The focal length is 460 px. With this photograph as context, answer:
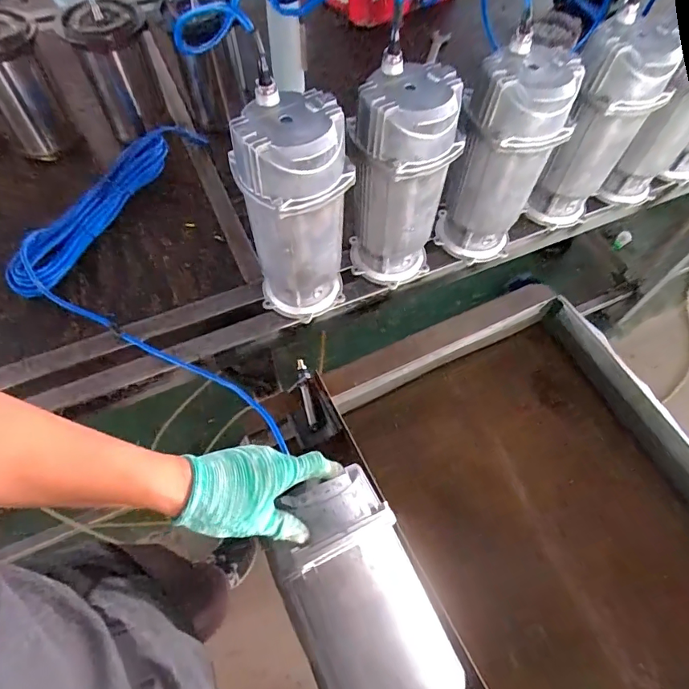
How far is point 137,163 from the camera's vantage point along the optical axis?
0.81 metres

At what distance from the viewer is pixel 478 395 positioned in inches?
31.70

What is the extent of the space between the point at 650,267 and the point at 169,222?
58.23 inches

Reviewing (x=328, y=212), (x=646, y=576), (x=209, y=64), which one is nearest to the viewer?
(x=328, y=212)

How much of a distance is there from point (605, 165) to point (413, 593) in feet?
2.27

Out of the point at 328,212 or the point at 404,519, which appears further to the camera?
the point at 404,519

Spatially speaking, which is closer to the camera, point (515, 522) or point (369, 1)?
point (515, 522)

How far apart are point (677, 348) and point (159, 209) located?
1.79 metres

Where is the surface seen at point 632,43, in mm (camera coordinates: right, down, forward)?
(375, -391, 594)

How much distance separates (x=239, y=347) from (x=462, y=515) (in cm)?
48.2

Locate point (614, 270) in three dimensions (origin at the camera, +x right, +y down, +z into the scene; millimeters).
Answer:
(935, -257, 1578)

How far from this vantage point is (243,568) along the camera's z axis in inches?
48.80

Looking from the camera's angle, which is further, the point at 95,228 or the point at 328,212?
the point at 95,228

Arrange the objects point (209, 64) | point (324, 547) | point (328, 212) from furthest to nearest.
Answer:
point (209, 64)
point (328, 212)
point (324, 547)

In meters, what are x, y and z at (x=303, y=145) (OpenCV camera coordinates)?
(-0.042, -0.206, 0.473)

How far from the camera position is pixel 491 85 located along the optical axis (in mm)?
557

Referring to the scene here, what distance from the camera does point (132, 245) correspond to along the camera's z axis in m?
0.80

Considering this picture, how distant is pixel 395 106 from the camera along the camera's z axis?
51.8 cm

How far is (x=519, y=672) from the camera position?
28.31 inches

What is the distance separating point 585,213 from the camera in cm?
85.3

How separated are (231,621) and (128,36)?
131.7cm

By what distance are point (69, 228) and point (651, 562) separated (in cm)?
106.3

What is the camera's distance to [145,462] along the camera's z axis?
383 mm
